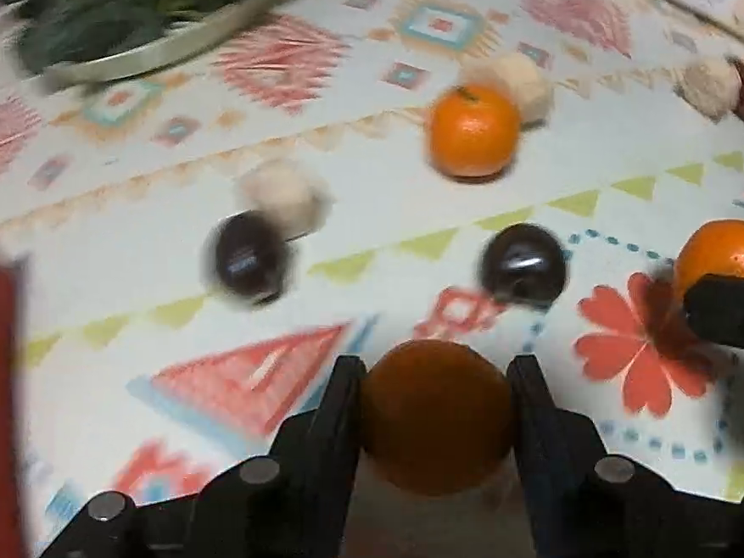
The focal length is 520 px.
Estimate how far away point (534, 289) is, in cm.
15.8
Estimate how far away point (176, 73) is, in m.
0.250
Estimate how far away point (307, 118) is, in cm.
22.7
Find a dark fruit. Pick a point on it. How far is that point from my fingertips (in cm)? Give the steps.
Where the fingertips would meet: pixel (435, 369), depth ≈ 13.1 cm
Dark fruit: pixel (523, 266), depth ≈ 15.7 cm
Forward = object depth − fingertip depth = 15.7 − 13.1 = 2.6 cm
Right of the fingertips ≈ 2.7 cm
Down from the fingertips ≈ -2.5 cm
Straight-line distance = √(forward² + right² + down²) = √(2.6² + 2.7² + (-2.5)²) = 4.5 cm
